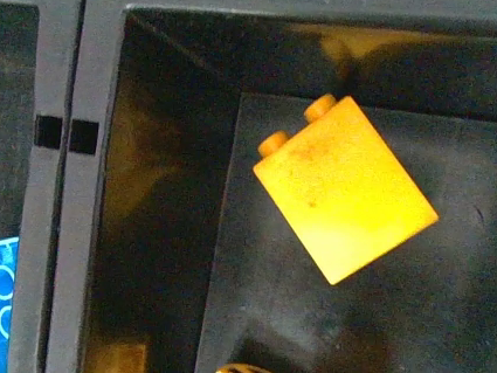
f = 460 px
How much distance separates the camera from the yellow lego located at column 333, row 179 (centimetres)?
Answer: The camera is separated from the yellow lego located at column 333, row 179 by 11.9 centimetres.
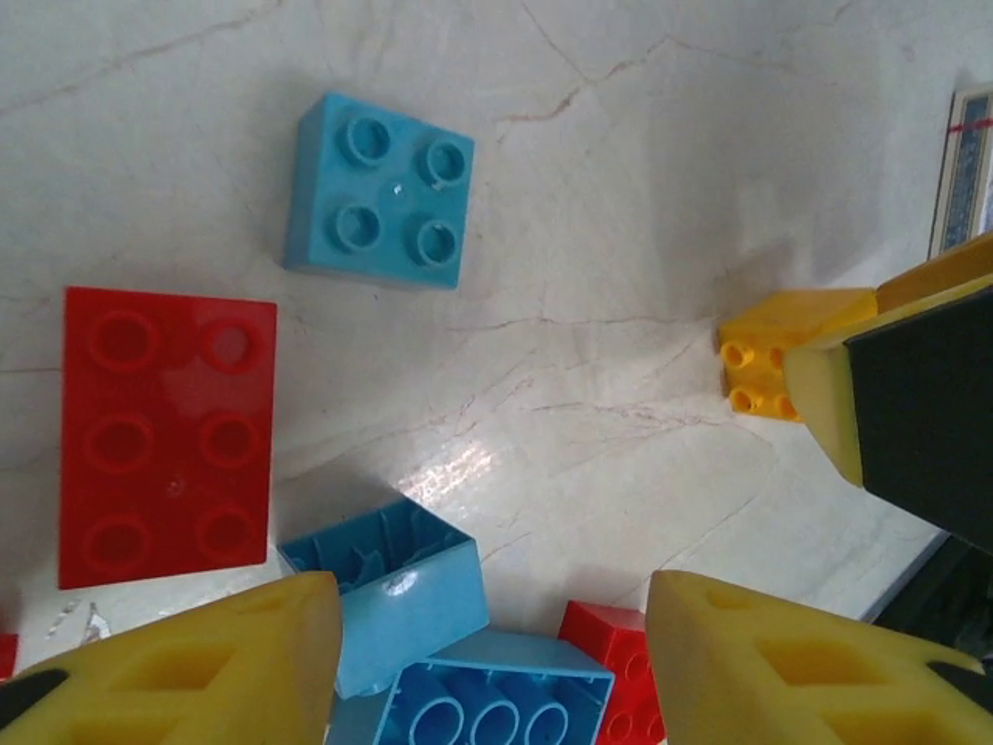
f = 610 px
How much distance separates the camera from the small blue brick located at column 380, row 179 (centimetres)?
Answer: The camera is separated from the small blue brick located at column 380, row 179 by 11.5 centimetres.
